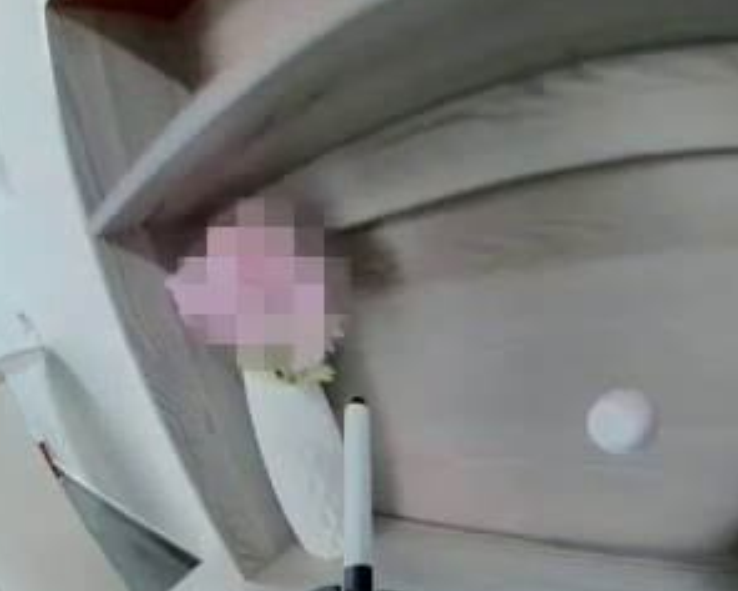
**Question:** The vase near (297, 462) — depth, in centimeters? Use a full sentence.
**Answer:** In this image, the depth of the vase near (297, 462) is roughly 28.0 centimeters.

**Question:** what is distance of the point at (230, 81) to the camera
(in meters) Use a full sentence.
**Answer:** From the viewpoint of this photo, the point at (230, 81) is 0.149 meters away.

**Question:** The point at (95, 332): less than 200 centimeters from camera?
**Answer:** Yes

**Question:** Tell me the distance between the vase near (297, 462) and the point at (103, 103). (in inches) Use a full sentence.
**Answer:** The distance from the vase near (297, 462) to the point at (103, 103) is 13.2 inches.

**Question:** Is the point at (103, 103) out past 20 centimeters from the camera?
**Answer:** Yes

